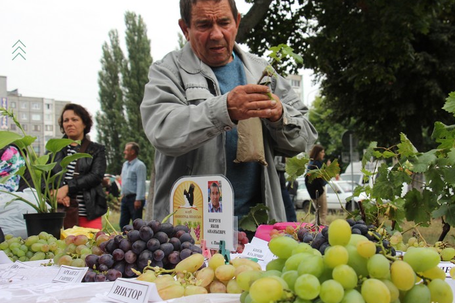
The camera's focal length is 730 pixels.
[request] Give the depth of the spot at (245, 213) relative to the camera.
[reply] ~199 centimeters
[request] Would you say the black plant pot or the dark purple grape bunch located at (150, 246) is farther from the camera?
[reply] the black plant pot
[request] Is the separation between the teal shirt and the camera under 100 centimeters?
[reply] no
[request] What depth would a depth sensor at the camera report for the spot at (162, 131)?
[reply] ~184 centimeters
[request] Does the spot at (130, 252) or the spot at (199, 94) sit farther from the camera?
[reply] the spot at (199, 94)
